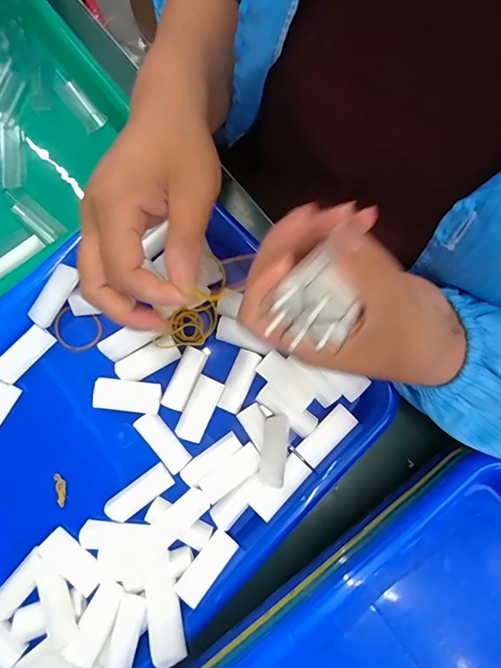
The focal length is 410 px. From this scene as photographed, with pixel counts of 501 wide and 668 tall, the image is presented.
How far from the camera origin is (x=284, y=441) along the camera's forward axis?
0.919 feet

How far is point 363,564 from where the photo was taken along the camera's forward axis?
0.228m

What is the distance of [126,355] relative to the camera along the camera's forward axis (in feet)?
0.981

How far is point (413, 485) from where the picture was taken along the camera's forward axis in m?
0.259

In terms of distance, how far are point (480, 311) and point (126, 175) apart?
0.201m

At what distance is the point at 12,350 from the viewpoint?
29.1 centimetres

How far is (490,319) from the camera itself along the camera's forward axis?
9.04 inches

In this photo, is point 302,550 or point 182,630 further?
point 302,550

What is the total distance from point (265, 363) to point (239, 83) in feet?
0.627

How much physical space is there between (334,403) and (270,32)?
0.227 metres

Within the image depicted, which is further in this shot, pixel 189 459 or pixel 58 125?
pixel 58 125

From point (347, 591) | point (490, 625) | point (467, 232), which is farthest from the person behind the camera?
point (490, 625)

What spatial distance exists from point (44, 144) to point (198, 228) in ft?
0.754

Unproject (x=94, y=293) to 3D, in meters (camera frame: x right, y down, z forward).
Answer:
(-0.082, -0.021, 0.215)

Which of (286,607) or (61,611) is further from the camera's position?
(61,611)

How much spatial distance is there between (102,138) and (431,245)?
28.8cm

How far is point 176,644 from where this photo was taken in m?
0.246

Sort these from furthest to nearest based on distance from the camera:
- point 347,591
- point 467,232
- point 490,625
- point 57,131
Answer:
point 57,131 > point 490,625 > point 347,591 > point 467,232

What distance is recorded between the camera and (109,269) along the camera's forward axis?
0.206 meters

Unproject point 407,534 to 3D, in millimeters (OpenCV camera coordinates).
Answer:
(88, 112, 230)

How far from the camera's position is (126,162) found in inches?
7.77

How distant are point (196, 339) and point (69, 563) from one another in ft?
0.565

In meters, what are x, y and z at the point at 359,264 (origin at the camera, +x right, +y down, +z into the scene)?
(0.047, -0.030, 0.177)
